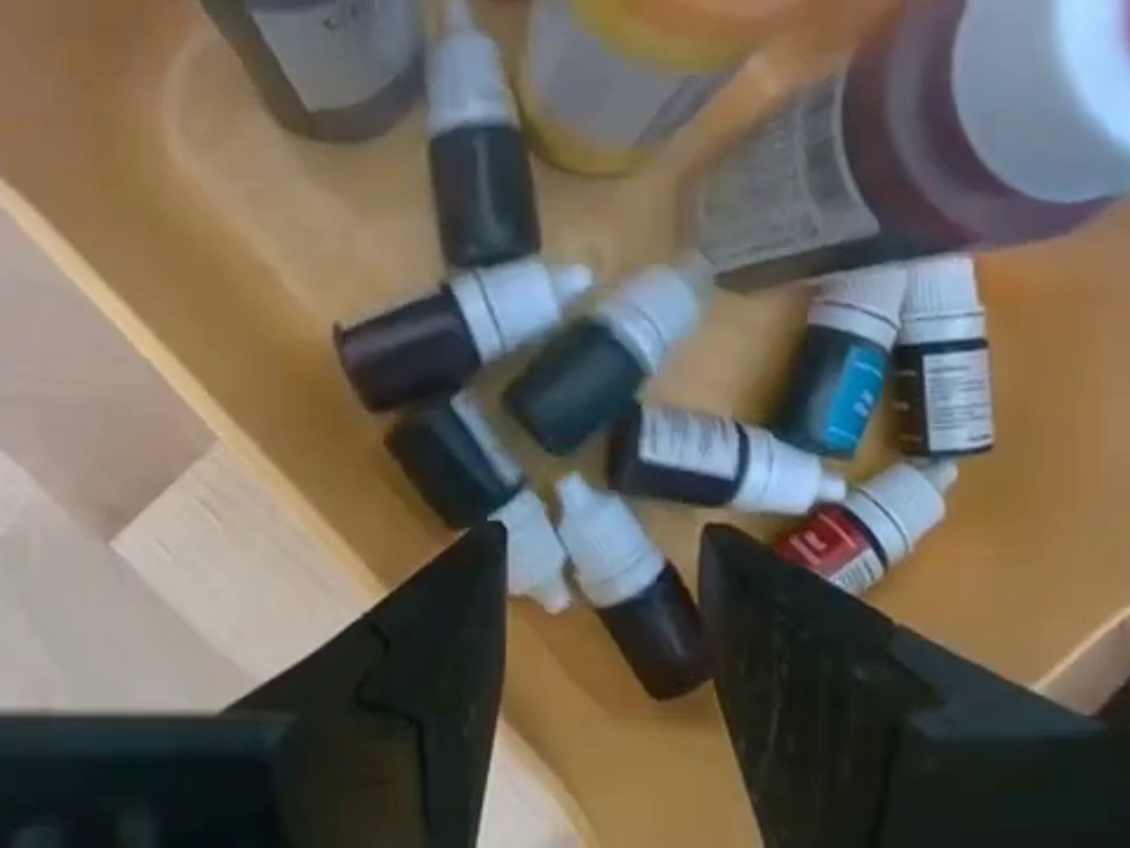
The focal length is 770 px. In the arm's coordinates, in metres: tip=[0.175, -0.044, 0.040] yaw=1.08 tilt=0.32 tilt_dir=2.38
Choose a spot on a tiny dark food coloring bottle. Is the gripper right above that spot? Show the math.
Tiny dark food coloring bottle: at (688, 458)
Where the gripper would land: (580, 507)
Gap right in the image ≈ 0.020 m
Gap up in the image ≈ 0.009 m
Image right, in the arm's axes = (cos(yaw), sin(yaw)) = (cos(1.08), sin(1.08)) = (0.471, 0.882)
Image up, in the arm's axes = (-sin(yaw), cos(yaw)) = (-0.882, 0.471)
Move = gap right · image right + gap up · image up = 0.020 · (0.471, 0.882) + 0.009 · (-0.882, 0.471) = (0.001, 0.022) m
Target = tip + move = (0.175, -0.044) + (0.001, 0.022) = (0.176, -0.022) m
Length of the move = √(0.001² + 0.022²) = 0.022 m
Lined up (within 0.02 m)? 0.022 ≥ 0.02, so no
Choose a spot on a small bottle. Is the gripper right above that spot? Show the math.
Small bottle: at (415, 352)
Where the gripper would land: (580, 507)
Gap right in the image ≈ -0.031 m
Gap up in the image ≈ 0.030 m
Image right, in the arm's axes = (cos(yaw), sin(yaw)) = (cos(1.08), sin(1.08)) = (0.471, 0.882)
Image up, in the arm's axes = (-sin(yaw), cos(yaw)) = (-0.882, 0.471)
Move = gap right · image right + gap up · image up = -0.031 · (0.471, 0.882) + 0.030 · (-0.882, 0.471) = (-0.041, -0.013) m
Target = tip + move = (0.175, -0.044) + (-0.041, -0.013) = (0.134, -0.057) m
Length of the move = √((-0.041)² + (-0.013)²) = 0.043 m
Lined up (within 0.02 m)? 0.043 ≥ 0.02, so no
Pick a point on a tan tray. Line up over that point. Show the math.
Tan tray: at (238, 234)
Where the gripper would land: (580, 507)
Gap right in the image ≈ -0.067 m
Gap up in the image ≈ 0.053 m
Image right, in the arm's axes = (cos(yaw), sin(yaw)) = (cos(1.08), sin(1.08)) = (0.471, 0.882)
Image up, in the arm's axes = (-sin(yaw), cos(yaw)) = (-0.882, 0.471)
Move = gap right · image right + gap up · image up = -0.067 · (0.471, 0.882) + 0.053 · (-0.882, 0.471) = (-0.078, -0.034) m
Target = tip + move = (0.175, -0.044) + (-0.078, -0.034) = (0.097, -0.078) m
Length of the move = √((-0.078)² + (-0.034)²) = 0.085 m
Lined up before moving (within 0.02 m)? 0.085 ≥ 0.02, so no
